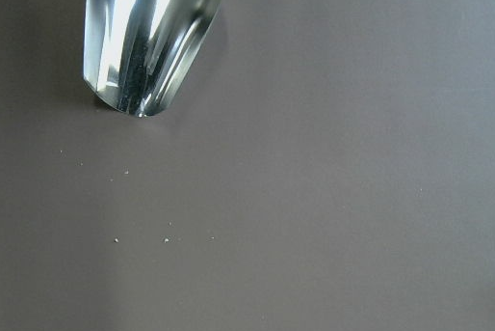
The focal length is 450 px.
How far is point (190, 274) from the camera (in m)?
0.370
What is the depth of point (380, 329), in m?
0.387
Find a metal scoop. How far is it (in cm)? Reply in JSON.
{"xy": [142, 41], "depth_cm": 34.2}
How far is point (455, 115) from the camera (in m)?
0.388
